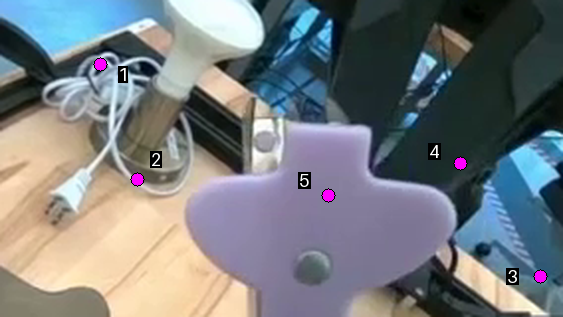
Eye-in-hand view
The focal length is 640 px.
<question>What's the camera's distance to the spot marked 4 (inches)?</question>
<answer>4.4 inches.</answer>
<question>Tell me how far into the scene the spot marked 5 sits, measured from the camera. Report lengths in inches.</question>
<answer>3.3 inches.</answer>
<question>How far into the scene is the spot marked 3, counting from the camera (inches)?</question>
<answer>115.0 inches.</answer>
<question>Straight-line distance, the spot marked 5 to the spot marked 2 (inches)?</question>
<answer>21.0 inches.</answer>
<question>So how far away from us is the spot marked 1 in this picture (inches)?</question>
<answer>24.5 inches.</answer>
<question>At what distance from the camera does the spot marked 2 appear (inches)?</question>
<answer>23.5 inches.</answer>
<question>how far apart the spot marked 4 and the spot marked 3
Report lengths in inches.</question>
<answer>121.0 inches.</answer>
